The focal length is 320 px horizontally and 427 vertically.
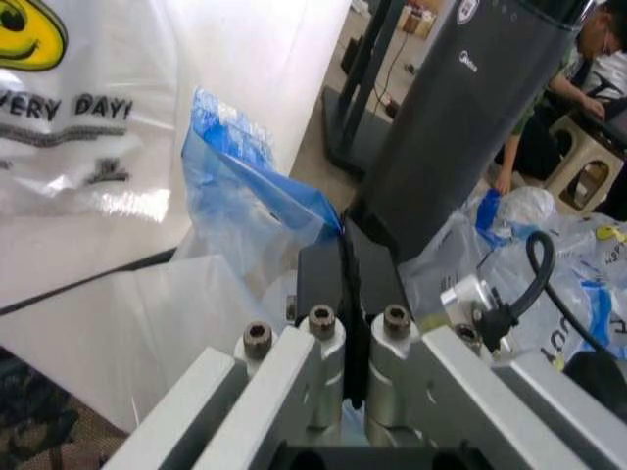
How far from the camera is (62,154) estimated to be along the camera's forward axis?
1.130 feet

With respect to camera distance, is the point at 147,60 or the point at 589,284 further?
the point at 589,284

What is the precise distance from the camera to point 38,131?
1.046 feet

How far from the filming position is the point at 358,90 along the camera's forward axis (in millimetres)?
1254

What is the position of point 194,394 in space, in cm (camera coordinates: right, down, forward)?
(-2.5, 2.5, 6.7)

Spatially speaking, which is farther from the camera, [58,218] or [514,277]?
[514,277]

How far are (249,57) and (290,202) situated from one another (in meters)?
0.409

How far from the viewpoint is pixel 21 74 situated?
0.954 ft

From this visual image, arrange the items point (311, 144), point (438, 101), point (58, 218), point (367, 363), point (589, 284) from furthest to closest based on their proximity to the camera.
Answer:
point (311, 144) → point (438, 101) → point (589, 284) → point (58, 218) → point (367, 363)

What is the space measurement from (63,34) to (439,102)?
0.594 meters

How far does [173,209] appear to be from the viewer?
0.554 metres

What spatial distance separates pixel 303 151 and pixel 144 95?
2.761 feet

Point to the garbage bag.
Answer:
[257,202]

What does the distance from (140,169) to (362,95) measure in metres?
0.883

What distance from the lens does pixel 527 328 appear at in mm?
526

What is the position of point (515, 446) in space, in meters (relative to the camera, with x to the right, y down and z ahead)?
(0.034, 0.026, 0.053)

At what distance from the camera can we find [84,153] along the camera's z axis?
0.357 metres

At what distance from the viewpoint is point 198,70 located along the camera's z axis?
44.2 centimetres
